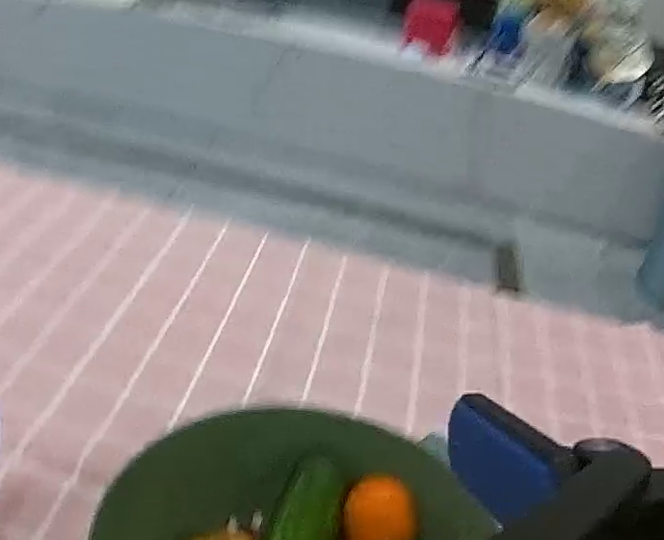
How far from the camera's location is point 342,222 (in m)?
1.603

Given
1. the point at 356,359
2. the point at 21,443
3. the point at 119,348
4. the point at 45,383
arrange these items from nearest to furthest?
the point at 21,443 < the point at 45,383 < the point at 119,348 < the point at 356,359

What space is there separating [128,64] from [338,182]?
0.625 meters

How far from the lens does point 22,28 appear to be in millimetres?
1757

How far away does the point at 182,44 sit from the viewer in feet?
5.671

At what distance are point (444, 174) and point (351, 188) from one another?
9.72 inches

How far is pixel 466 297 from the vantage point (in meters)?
0.651

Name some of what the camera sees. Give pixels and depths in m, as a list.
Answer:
- cucumber (305, 510): 0.340 m
- pink checked cloth (141, 291): 0.562 m
- bowl (237, 465): 0.372 m

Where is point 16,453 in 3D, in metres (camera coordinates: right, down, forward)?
(-0.185, 0.112, 0.395)

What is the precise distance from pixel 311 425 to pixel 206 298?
22.4 centimetres

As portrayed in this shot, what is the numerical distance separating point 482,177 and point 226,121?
66.5 cm

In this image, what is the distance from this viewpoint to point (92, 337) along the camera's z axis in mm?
503

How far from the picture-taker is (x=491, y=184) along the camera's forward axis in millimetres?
1795

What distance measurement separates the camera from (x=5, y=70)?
6.002 feet

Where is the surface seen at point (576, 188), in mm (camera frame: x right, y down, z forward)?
(625, -198, 1762)

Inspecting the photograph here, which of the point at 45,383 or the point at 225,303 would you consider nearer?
the point at 45,383

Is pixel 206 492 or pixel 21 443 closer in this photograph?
pixel 206 492

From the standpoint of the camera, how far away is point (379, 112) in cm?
174.5
